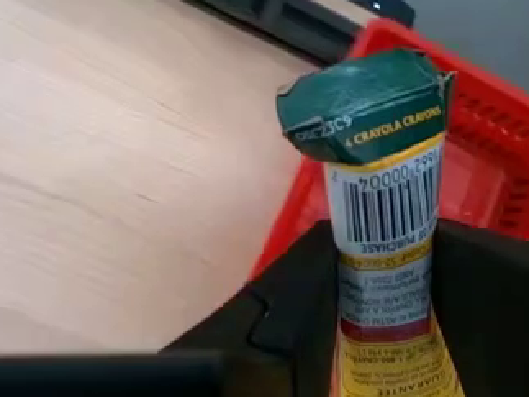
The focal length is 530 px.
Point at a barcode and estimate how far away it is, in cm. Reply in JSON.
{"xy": [390, 212], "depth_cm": 9.0}
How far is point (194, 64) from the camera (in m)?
0.235
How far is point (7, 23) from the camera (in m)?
0.219
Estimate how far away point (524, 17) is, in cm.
126.3
